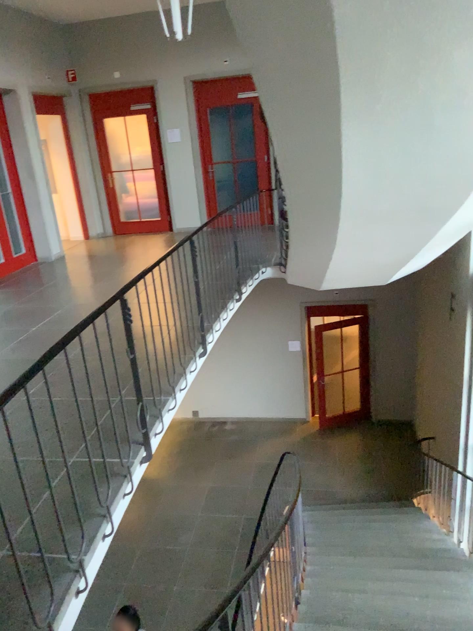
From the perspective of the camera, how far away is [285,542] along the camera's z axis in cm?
308

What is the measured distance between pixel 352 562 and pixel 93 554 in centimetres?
331

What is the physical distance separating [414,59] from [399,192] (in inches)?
49.2

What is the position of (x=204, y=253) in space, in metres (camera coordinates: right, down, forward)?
(-0.26, -0.46, 4.36)

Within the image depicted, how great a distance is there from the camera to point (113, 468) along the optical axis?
283cm

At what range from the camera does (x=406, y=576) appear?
14.9 ft

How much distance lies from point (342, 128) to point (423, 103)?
0.36 meters

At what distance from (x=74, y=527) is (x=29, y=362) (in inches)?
86.0

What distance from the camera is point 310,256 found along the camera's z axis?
188 inches

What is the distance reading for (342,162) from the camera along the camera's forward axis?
2.74 m

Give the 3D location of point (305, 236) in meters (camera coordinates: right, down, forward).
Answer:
(0.57, -0.59, 4.29)

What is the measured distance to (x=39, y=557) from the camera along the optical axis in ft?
7.22

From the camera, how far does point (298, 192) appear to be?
338 cm

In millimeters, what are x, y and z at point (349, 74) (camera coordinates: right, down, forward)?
(439, -900, 2008)

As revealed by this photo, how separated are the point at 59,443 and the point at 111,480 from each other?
954mm

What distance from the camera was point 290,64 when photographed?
2053 mm

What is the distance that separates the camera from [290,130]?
257 cm
